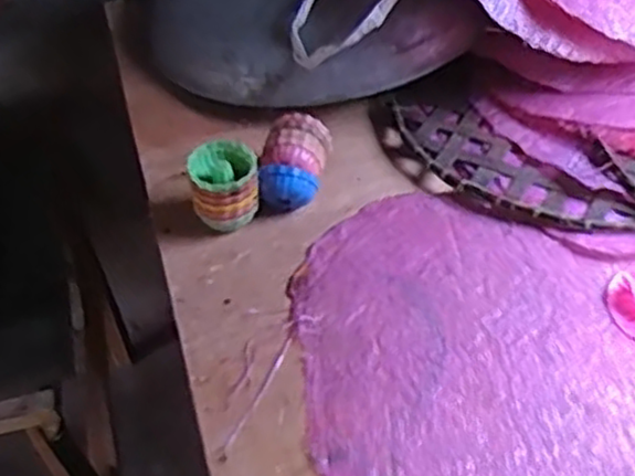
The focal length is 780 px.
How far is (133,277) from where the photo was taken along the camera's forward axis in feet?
6.012

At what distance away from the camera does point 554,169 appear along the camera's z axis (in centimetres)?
77.0

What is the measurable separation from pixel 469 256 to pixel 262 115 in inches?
11.27

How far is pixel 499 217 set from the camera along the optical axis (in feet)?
2.428

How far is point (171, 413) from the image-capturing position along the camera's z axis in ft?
5.935

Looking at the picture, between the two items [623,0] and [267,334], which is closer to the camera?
[267,334]

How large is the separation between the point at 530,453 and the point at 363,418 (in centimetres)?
12.5

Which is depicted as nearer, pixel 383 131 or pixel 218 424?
pixel 218 424

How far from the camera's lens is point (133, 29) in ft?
3.382

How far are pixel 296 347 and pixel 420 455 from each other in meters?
0.137

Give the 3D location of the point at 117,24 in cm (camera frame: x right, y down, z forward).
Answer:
(-27.4, -29.1, 106.1)

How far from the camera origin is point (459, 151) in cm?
79.5

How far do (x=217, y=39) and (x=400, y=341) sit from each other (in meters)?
0.440

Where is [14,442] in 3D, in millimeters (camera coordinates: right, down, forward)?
(-505, 340, 1287)

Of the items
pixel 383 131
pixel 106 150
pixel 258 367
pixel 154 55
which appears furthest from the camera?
pixel 106 150

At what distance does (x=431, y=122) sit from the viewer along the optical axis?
0.836 metres

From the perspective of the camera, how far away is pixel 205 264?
0.723 meters

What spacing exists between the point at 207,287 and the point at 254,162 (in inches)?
4.83

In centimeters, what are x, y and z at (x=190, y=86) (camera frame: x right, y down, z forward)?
(-14.7, -17.4, 89.6)

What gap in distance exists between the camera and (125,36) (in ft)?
3.371

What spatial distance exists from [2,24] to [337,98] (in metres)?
0.755

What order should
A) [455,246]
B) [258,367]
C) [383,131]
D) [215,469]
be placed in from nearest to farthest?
1. [215,469]
2. [258,367]
3. [455,246]
4. [383,131]

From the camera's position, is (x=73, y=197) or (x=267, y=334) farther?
(x=73, y=197)
